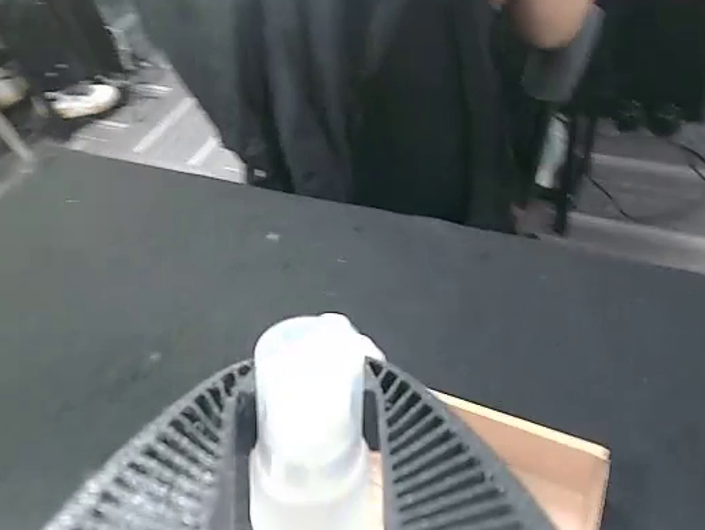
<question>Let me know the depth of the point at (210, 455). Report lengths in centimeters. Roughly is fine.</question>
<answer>It's 10 centimeters away.</answer>
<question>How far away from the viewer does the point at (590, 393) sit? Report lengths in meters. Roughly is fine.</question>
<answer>0.41 meters, roughly.</answer>
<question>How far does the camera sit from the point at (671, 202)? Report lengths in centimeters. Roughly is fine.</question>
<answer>133 centimeters or so.</answer>
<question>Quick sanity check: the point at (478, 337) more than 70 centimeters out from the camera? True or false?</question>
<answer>False.</answer>
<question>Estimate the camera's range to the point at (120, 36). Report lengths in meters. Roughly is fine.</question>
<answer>1.98 meters from the camera.</answer>
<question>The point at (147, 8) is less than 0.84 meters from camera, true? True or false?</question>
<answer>True.</answer>
